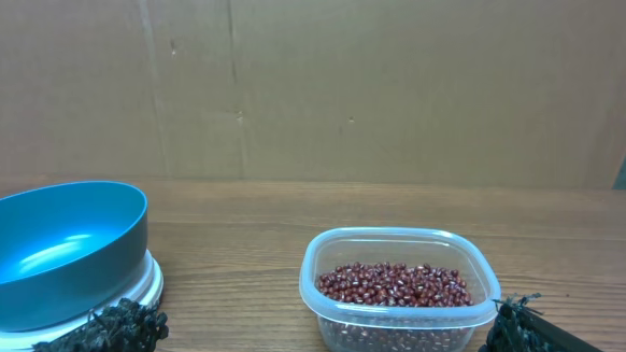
To grasp the teal-blue bowl @ (65,229), the jaws have to slide left.
The approach-axis offset between the TCP and the teal-blue bowl @ (65,229) is 24.7 cm.
